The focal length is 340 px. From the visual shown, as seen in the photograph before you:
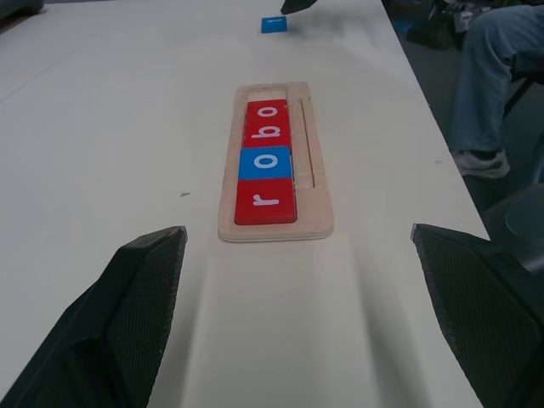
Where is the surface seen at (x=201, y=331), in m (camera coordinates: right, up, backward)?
(-0.029, -0.052, -0.135)

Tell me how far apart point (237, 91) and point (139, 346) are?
239 mm

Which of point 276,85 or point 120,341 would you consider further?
point 276,85

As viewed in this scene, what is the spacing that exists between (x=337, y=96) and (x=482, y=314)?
0.725 feet

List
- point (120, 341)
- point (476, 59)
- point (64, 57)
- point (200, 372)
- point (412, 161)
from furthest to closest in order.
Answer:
point (476, 59) > point (64, 57) > point (412, 161) > point (200, 372) > point (120, 341)

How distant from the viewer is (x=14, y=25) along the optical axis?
47.3 cm

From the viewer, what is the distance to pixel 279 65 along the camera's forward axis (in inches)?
12.11

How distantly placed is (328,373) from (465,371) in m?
0.056

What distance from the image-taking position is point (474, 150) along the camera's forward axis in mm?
1092

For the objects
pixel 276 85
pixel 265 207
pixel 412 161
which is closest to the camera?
pixel 265 207

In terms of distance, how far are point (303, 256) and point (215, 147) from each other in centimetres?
10.5

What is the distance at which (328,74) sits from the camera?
0.292 meters

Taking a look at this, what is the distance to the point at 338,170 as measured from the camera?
202 mm

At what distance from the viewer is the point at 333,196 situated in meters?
0.187

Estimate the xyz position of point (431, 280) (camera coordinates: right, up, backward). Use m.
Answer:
(0.044, -0.021, -0.092)

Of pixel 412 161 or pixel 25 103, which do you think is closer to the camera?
pixel 412 161

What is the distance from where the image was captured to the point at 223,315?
0.140 m

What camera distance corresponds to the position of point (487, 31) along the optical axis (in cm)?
91.1

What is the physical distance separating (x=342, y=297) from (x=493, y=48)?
1082 mm

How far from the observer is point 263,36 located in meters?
0.362

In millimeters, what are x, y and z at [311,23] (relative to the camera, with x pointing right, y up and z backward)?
(44, 210, -382)

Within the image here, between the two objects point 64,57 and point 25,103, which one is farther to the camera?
point 64,57

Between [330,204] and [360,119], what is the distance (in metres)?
0.093
